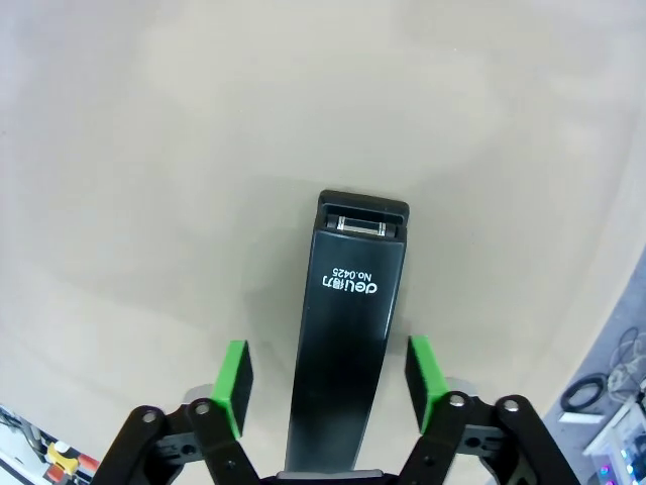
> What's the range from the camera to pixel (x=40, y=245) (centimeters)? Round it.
17
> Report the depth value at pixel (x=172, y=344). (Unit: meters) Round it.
0.19
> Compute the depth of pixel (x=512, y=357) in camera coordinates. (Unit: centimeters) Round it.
16
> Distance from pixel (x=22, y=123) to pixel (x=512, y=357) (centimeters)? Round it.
27
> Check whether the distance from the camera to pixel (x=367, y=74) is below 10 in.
yes
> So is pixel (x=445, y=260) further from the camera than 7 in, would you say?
no
